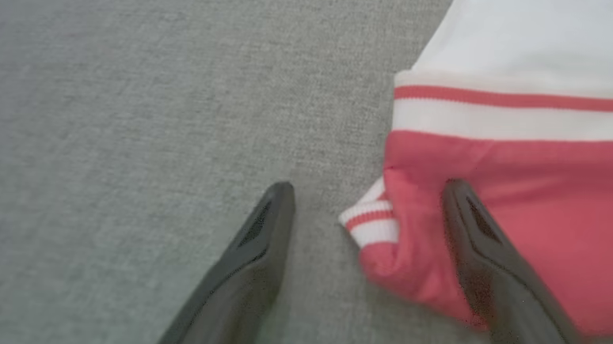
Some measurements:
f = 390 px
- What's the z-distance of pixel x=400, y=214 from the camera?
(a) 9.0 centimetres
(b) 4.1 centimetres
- (a) 9.0 centimetres
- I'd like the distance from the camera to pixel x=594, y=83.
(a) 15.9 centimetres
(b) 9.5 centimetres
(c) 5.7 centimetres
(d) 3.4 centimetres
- (b) 9.5 centimetres
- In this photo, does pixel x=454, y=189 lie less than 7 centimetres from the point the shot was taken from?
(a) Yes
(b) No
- (b) No
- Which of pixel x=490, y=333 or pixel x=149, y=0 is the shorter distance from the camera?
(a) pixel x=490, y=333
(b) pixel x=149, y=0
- (a) pixel x=490, y=333
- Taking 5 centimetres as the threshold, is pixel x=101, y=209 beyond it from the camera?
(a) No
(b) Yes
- (b) Yes
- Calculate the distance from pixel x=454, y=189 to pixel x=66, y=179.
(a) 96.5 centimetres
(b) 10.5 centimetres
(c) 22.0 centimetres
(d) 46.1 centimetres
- (b) 10.5 centimetres
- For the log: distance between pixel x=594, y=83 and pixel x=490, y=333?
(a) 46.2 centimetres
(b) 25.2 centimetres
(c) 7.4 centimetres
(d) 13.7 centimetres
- (c) 7.4 centimetres
